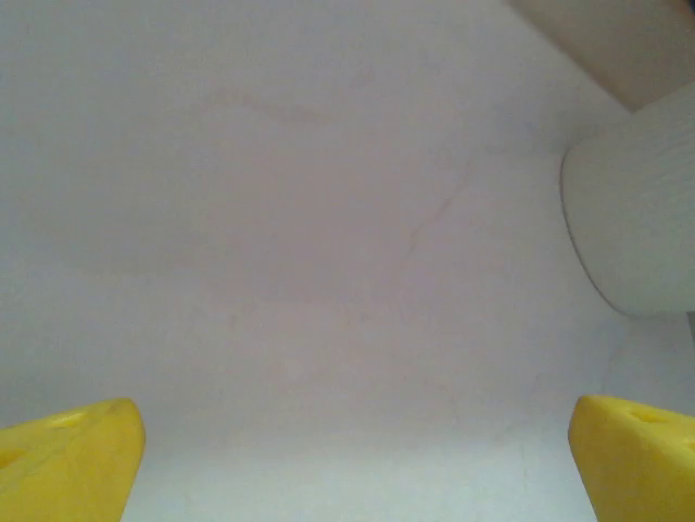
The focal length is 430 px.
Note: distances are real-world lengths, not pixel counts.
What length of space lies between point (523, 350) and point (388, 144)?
0.201 metres

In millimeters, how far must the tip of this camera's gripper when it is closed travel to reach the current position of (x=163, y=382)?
127

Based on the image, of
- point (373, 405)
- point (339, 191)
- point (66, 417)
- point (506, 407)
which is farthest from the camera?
point (506, 407)

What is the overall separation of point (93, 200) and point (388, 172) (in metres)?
0.189

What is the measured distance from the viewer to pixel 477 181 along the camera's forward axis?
0.374 m

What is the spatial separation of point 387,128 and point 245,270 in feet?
0.537

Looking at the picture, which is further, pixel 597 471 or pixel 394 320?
pixel 394 320

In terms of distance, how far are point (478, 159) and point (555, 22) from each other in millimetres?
309

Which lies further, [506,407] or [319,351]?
[506,407]

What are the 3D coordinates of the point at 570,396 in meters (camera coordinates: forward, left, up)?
(0.375, -0.197, -0.120)

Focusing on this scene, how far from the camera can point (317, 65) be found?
0.294 meters

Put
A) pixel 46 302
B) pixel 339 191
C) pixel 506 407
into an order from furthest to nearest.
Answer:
1. pixel 506 407
2. pixel 339 191
3. pixel 46 302

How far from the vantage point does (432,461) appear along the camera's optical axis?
266mm

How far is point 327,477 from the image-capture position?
22.2 cm

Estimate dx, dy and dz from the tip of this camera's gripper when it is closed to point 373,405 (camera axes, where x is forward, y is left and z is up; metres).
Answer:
(0.156, -0.013, -0.050)

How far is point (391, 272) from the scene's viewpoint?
0.286 metres

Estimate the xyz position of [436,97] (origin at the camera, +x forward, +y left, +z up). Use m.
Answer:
(0.369, -0.076, 0.141)

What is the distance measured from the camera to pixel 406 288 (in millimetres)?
290

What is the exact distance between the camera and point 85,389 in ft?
0.559

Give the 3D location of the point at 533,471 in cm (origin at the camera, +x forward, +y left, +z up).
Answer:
(32.1, -14.1, -16.0)

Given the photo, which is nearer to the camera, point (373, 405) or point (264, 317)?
point (264, 317)

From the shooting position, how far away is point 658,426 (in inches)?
2.92

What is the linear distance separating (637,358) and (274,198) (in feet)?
1.508

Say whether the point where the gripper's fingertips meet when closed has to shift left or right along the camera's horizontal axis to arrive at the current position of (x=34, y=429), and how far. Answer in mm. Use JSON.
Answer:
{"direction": "left", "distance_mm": 59}

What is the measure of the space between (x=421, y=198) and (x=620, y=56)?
491 millimetres

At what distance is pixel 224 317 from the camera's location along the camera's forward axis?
211 millimetres

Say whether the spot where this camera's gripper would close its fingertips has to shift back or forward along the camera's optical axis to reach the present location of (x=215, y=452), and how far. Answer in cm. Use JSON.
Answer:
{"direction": "forward", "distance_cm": 9.9}
